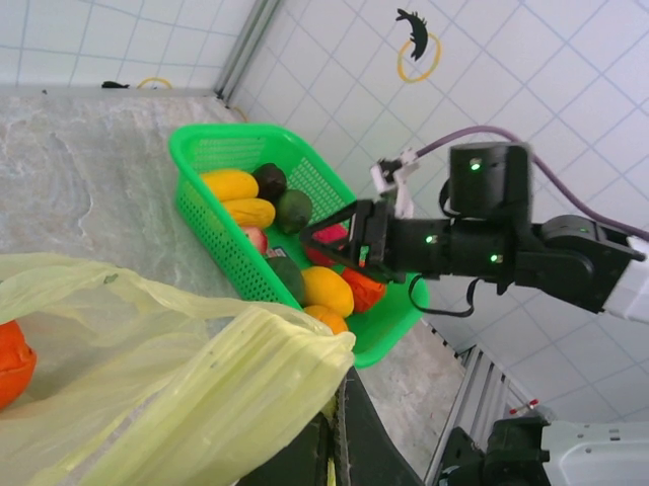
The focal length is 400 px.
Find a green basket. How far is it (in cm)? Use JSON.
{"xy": [201, 149], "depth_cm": 53.6}
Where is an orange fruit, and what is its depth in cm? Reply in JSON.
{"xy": [16, 354], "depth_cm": 27.5}
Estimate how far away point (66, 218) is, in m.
0.437
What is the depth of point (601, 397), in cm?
67.7
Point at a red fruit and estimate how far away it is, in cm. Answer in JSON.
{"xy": [260, 237], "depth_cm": 50.6}
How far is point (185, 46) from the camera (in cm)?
70.0
